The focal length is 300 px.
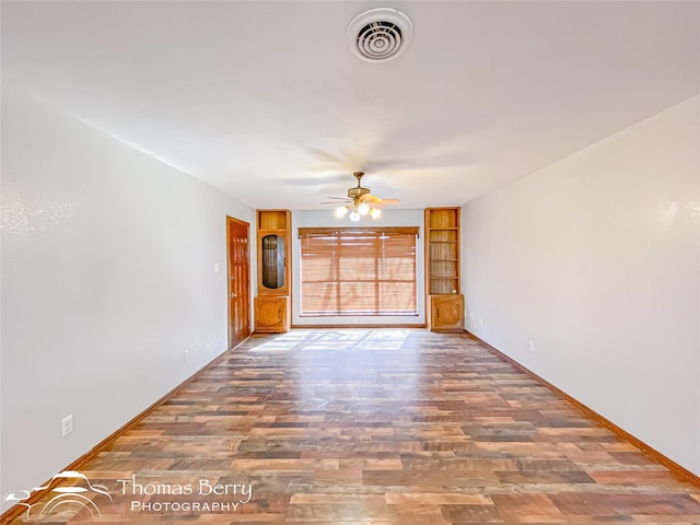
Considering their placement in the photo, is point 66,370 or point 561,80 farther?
point 66,370

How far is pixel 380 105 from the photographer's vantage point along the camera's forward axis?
1.91 meters

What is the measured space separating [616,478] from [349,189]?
3.37m

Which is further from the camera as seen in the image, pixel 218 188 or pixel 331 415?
pixel 218 188

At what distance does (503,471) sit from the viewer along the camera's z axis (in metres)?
2.01

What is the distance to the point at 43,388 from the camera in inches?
72.1

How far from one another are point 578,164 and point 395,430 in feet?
9.64

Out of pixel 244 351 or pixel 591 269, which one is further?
pixel 244 351

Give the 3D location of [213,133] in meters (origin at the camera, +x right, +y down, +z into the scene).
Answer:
(-1.05, -0.99, 2.30)

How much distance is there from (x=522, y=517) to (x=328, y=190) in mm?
3734

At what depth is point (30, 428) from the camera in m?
1.76

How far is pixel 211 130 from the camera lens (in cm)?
224

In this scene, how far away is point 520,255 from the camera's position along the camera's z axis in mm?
3811

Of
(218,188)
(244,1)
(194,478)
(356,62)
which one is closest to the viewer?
(244,1)

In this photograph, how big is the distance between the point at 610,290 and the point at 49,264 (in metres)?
4.13

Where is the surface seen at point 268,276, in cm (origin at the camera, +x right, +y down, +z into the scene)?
(-164, 27, 598)

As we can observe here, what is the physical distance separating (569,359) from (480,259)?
2.29m

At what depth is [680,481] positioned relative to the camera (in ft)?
6.26

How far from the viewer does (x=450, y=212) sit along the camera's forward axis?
600cm

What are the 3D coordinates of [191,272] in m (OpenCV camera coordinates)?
(-1.89, 0.12, 3.57)

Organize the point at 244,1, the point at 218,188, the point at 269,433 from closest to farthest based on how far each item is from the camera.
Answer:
the point at 244,1 < the point at 269,433 < the point at 218,188

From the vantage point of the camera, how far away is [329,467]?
6.75 ft

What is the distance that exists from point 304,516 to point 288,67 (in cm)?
245
